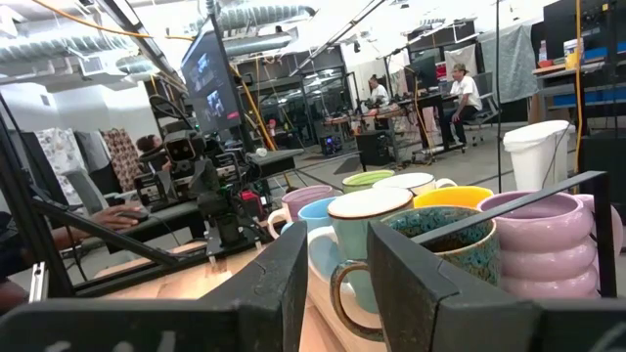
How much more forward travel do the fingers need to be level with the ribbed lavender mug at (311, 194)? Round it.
It's 40 cm.
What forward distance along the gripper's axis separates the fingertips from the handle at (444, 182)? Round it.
31 cm more.
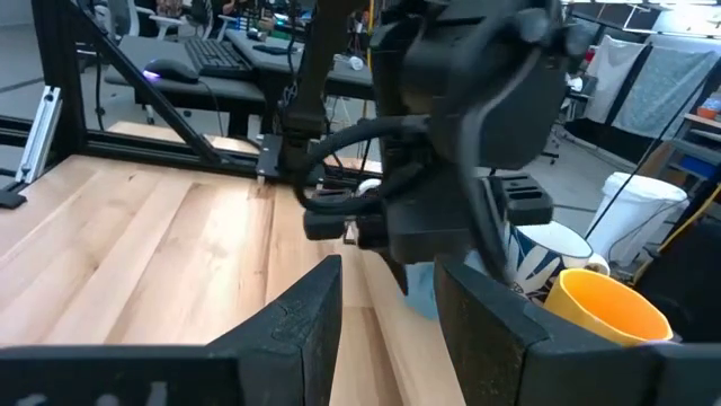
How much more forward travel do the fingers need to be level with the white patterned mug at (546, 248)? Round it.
It's 22 cm.
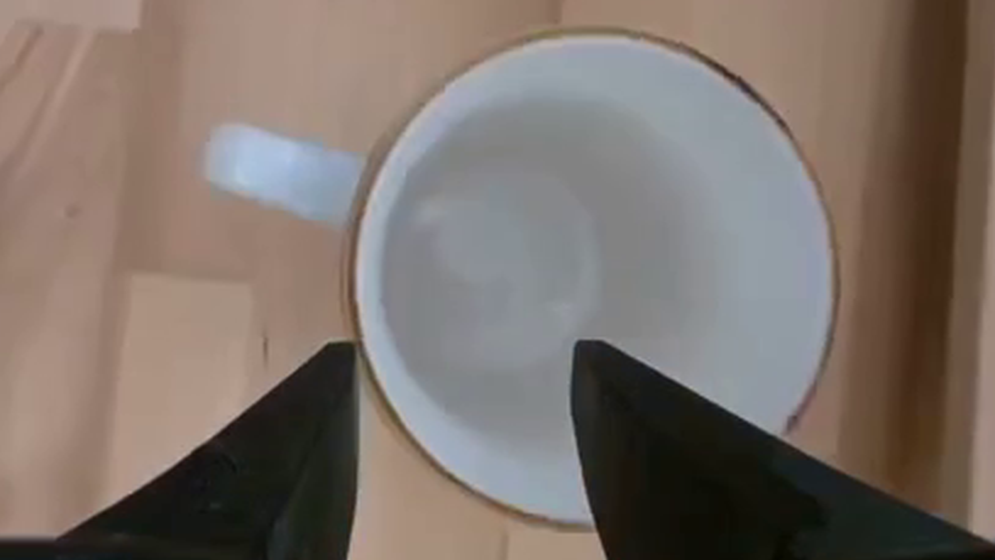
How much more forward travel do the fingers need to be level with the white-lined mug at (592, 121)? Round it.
It's 7 cm.
